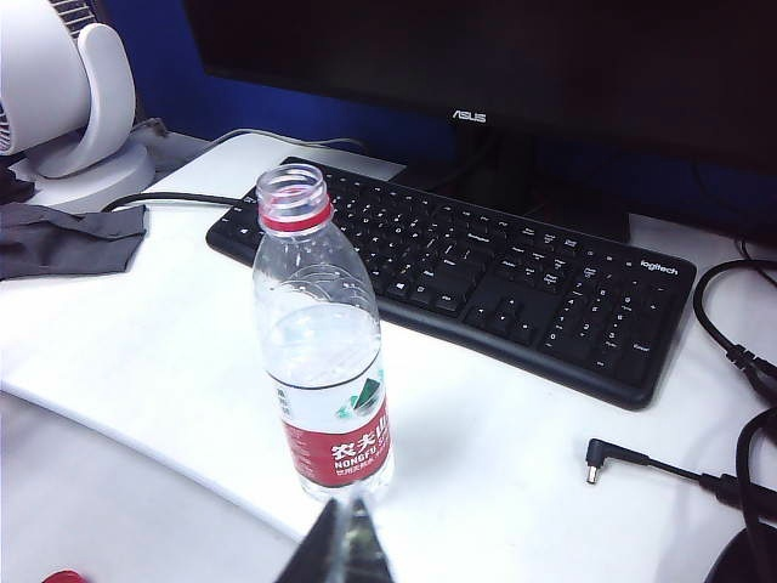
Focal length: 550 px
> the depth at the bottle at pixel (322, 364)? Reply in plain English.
Measured from the camera, the bottle at pixel (322, 364) is 26.6 cm away.
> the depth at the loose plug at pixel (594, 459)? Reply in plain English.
Measured from the camera, the loose plug at pixel (594, 459) is 36.0 cm away.
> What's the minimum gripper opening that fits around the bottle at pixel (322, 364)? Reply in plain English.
A gripper closing on the bottle at pixel (322, 364) needs an opening of about 5.9 cm.
